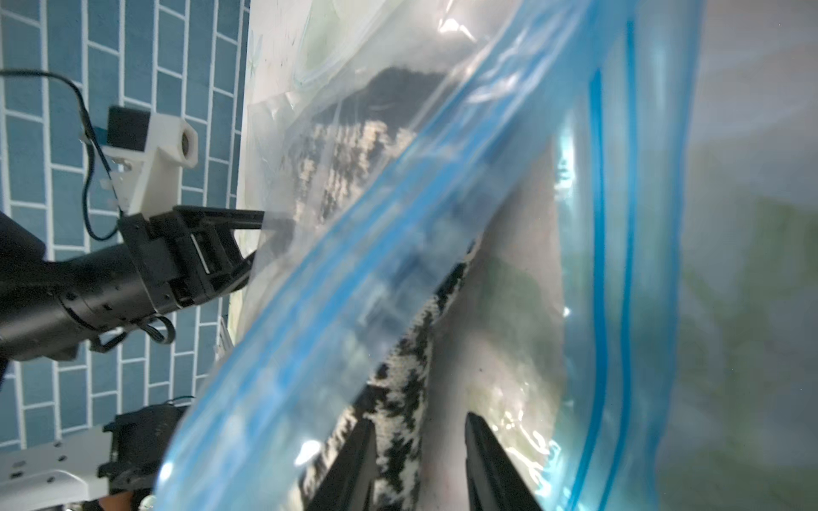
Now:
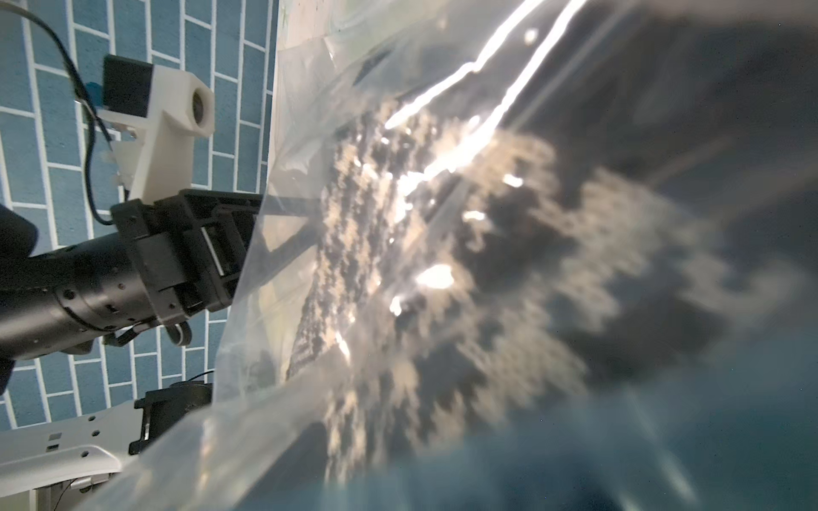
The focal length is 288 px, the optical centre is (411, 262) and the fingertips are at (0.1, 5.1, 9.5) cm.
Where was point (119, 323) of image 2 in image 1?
[112, 323]
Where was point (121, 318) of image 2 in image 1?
[115, 317]
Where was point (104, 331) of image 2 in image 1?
[97, 332]
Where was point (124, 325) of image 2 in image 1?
[116, 324]
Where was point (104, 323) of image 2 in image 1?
[100, 322]
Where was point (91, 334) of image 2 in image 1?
[86, 335]
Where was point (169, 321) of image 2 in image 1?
[163, 311]
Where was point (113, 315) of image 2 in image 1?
[108, 314]
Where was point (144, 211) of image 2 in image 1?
[145, 222]
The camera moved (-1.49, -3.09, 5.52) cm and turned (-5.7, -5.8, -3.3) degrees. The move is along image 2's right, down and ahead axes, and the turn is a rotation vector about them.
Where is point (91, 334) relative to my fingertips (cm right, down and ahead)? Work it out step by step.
In image 1: (86, 335)
Lens distortion: small
Without the rotation = (86, 335) rotated by (5.7, 5.8, 3.3) degrees = (148, 284)
Shift in x = 148 - 91 = 57 px
Pixels from centre = 148 - 411 = -263 px
Depth = (focal length × move right - pixels from centre × move ahead) / shift = (288 × (-1.49) - (-263) × 5.52) / 57 = (-429.12 - (-1451.76)) / 57 = 1022.64 / 57 = 17.9 cm
Right of the camera ≈ -20.0 cm
Down from the camera ≈ 4.2 cm
Offset = (right, down, depth) - fingertips = (-20.0, 4.2, 17.9) - (0.1, 5.1, 9.5) = (-20.1, -0.9, 8.4) cm
Between the fingers? no
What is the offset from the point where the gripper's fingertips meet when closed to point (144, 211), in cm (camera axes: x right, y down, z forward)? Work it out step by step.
In image 1: (145, 222)
Lens distortion: small
Without the rotation = (145, 222) rotated by (5.7, 5.8, 3.3) degrees = (193, 183)
Shift in x = 193 - 144 = 49 px
Pixels from centre = 193 - 411 = -218 px
Depth = (focal length × move right - pixels from centre × move ahead) / shift = (288 × (-1.49) - (-218) × 5.52) / 49 = (-429.12 - (-1203.36)) / 49 = 774.24 / 49 = 15.8 cm
Right of the camera ≈ -14.7 cm
Down from the camera ≈ -2.6 cm
Offset = (right, down, depth) - fingertips = (-14.7, -2.6, 15.8) - (0.1, 5.1, 9.5) = (-14.8, -7.7, 6.3) cm
Between the fingers? no
